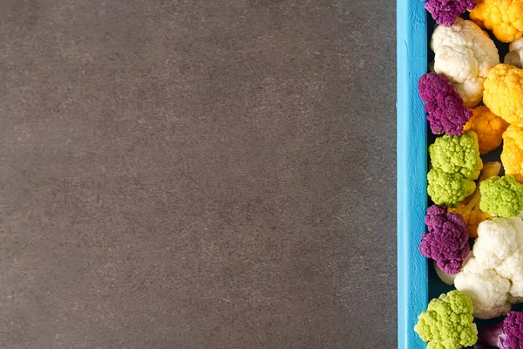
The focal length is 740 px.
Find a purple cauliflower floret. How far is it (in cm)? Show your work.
Position in the image: (445, 239)
Endpoints: (437, 205), (454, 274)
Span in the image = sqrt((454 - 437)**2 + (274 - 205)**2) = 71 px
Real span ~ 5.1 cm
Distance from the camera = focal length * real span / span in the image = 740 * 5.1 / 71 = 53.2 cm
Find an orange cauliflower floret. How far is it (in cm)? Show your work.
Position in the image: (486, 128)
Endpoints: (478, 106), (494, 149)
Span in the image = sqrt((494 - 478)**2 + (149 - 106)**2) = 46 px
Real span ~ 3.4 cm
Distance from the camera = focal length * real span / span in the image = 740 * 3.4 / 46 = 54.7 cm
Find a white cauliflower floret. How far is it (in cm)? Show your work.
Position in the image: (465, 58)
Endpoints: (456, 20), (477, 104)
Span in the image = sqrt((477 - 456)**2 + (104 - 20)**2) = 87 px
Real span ~ 6.3 cm
Distance from the camera = focal length * real span / span in the image = 740 * 6.3 / 87 = 53.6 cm
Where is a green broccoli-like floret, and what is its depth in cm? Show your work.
Position in the image: (457, 154)
Endpoints: (429, 147), (482, 162)
Span in the image = sqrt((482 - 429)**2 + (162 - 147)**2) = 55 px
Real span ~ 4.0 cm
Distance from the camera = focal length * real span / span in the image = 740 * 4.0 / 55 = 53.8 cm
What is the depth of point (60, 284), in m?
0.61
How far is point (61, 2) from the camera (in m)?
0.61
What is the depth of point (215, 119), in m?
0.61
